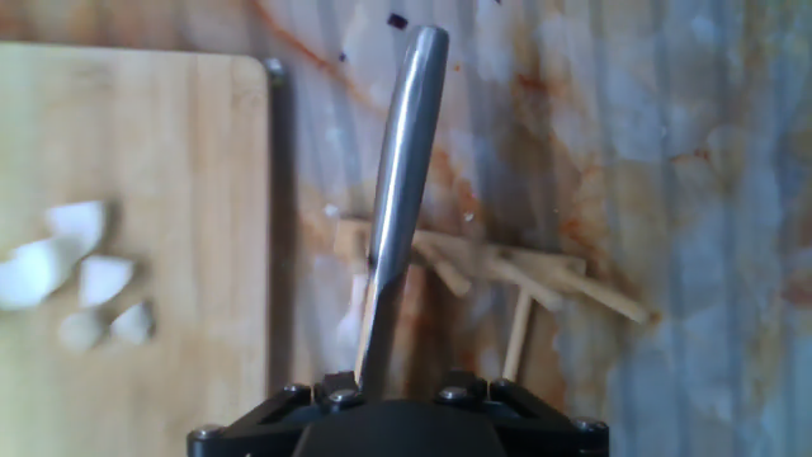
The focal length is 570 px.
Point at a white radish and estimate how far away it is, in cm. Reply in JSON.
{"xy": [105, 274], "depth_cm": 31.0}
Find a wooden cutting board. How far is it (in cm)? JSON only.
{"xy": [133, 126], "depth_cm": 31.0}
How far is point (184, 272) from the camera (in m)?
0.33
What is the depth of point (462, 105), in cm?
34.8
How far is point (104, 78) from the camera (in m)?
0.30
